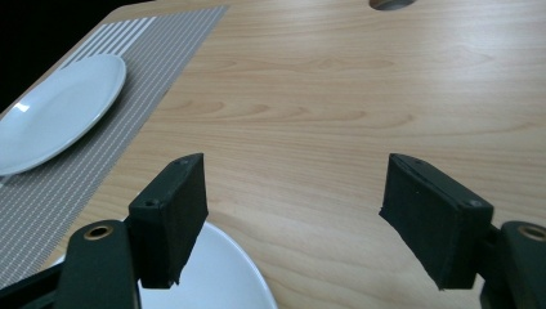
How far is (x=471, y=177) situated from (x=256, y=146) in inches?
5.78

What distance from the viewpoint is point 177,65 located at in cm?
35.1

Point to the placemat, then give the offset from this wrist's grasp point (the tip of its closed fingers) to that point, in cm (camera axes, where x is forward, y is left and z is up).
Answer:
(148, 71), offset (25.2, 17.1, 11.5)

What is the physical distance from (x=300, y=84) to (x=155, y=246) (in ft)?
0.700

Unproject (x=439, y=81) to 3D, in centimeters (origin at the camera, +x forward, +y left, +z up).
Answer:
(20.8, -12.5, 5.4)

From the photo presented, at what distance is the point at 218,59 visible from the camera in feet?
1.072

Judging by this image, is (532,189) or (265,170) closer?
(532,189)

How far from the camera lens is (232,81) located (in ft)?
0.957

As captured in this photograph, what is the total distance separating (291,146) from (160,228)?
158 millimetres

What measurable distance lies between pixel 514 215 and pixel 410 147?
6.5 cm

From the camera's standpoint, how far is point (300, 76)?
0.263 metres

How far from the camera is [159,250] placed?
0.228ft

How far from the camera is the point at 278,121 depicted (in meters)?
0.238

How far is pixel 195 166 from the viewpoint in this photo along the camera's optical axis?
0.293 ft

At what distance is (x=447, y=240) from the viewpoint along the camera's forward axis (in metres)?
0.069

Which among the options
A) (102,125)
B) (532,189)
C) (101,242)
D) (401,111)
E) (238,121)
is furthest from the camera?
(102,125)

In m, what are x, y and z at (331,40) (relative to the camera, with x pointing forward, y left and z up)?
(0.279, -0.059, 0.114)

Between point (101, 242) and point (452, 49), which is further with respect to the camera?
point (452, 49)
